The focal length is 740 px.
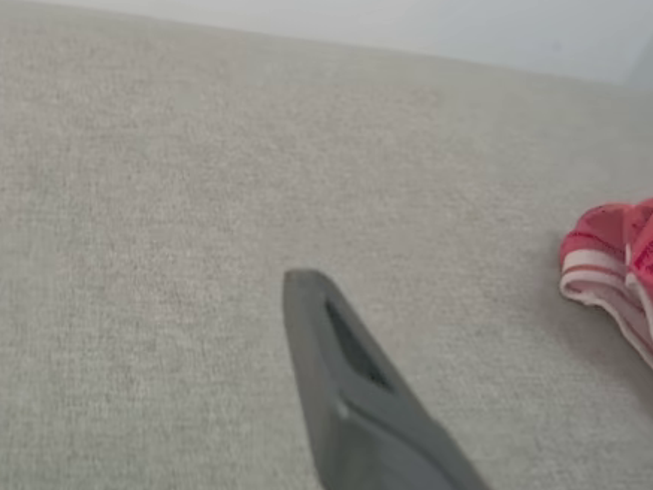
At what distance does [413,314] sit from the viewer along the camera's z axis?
0.27m

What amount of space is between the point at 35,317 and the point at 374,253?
0.13 m

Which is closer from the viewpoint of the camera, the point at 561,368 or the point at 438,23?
the point at 561,368

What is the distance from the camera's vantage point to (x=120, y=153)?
0.932ft

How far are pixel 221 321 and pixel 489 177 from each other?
157mm

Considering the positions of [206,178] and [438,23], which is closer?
[206,178]

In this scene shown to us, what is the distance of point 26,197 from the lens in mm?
250

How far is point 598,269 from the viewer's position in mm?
304

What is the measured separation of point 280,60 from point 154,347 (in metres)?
0.20

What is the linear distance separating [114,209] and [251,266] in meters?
0.05

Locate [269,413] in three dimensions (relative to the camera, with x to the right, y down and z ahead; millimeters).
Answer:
(-17, 49, 223)

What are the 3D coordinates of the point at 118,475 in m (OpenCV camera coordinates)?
(-0.055, 0.062, 0.193)

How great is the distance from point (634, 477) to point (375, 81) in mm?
212

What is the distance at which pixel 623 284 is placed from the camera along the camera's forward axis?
0.30 meters

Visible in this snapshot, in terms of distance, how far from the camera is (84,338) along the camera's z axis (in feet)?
0.71

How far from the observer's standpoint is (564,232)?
33.1cm

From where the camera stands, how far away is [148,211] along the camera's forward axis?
264 millimetres

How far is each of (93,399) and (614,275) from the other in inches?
7.82

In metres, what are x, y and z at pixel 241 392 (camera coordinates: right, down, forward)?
(-0.026, 0.044, 0.223)

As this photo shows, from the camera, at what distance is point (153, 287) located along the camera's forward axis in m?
0.24
